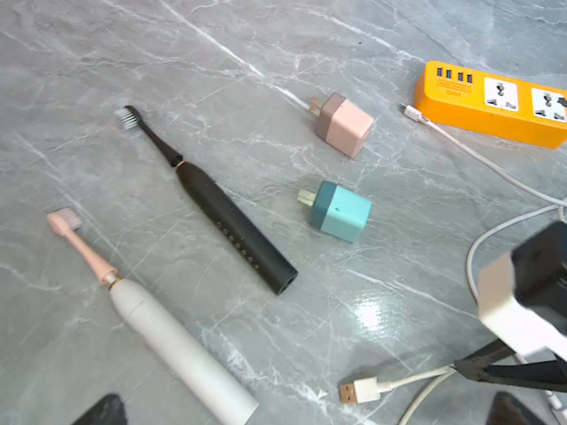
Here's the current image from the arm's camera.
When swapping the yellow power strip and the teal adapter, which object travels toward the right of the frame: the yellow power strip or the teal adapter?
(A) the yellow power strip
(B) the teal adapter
B
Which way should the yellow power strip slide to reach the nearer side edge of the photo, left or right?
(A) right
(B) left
A
